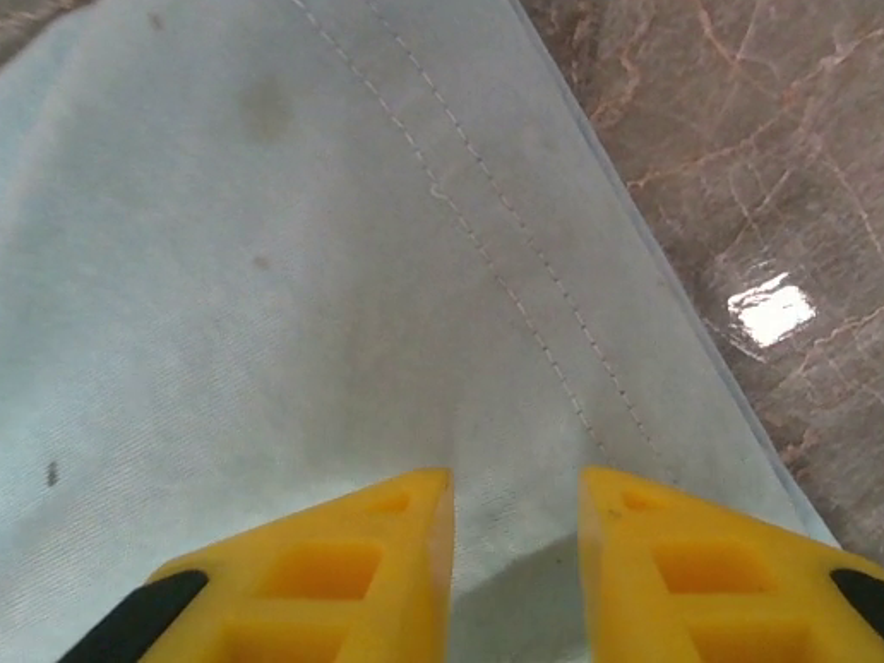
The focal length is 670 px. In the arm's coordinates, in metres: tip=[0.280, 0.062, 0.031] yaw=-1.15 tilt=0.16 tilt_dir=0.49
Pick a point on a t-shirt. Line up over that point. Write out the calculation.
T-shirt: at (304, 235)
Where the gripper would land: (519, 441)
Error right in the picture: about -0.032 m
Error up in the picture: about 0.034 m
Picture right, in the arm's axes = (cos(yaw), sin(yaw)) = (cos(-1.15), sin(-1.15)) = (0.408, -0.913)
Picture up, in the arm's axes = (-sin(yaw), cos(yaw)) = (0.913, 0.408)
Move = error right * picture right + error up * picture up = -0.032 * (0.408, -0.913) + 0.034 * (0.913, 0.408) = (0.018, 0.043) m
Goal = tip + move = (0.280, 0.062) + (0.018, 0.043) = (0.298, 0.105) m
Distance to move = sqrt(0.018^2 + 0.043^2) = 0.047 m
Lined up to begin with (within 0.02 m)? 0.047 >= 0.02, so no
